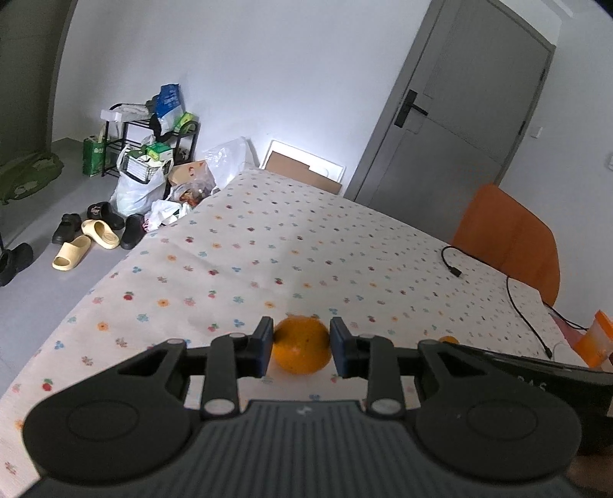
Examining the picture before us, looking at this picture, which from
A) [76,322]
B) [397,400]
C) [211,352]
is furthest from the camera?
[76,322]

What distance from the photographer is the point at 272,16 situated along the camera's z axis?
1191 millimetres

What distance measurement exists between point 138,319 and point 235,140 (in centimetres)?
145.4

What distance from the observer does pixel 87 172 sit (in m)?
1.48

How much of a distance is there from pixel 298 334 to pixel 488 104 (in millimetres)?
1829

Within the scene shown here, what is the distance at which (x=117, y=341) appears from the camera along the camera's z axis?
0.14m

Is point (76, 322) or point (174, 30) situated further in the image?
point (174, 30)

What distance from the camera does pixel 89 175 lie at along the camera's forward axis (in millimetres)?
1490

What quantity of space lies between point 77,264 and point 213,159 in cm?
89.8

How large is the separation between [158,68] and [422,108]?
165.9cm

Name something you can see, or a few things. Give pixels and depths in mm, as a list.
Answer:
- round orange fruit (302, 349): 143 mm

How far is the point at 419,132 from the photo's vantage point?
4.700 ft

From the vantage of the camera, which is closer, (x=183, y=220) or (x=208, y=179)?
(x=183, y=220)

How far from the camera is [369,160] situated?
1.56 meters

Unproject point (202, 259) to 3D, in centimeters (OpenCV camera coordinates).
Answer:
(-8.7, 0.3, 23.2)

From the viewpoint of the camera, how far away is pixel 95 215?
3.965ft

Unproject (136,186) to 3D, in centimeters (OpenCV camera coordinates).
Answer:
(-89.4, -37.1, 129.8)

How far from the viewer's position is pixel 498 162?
142.3 cm
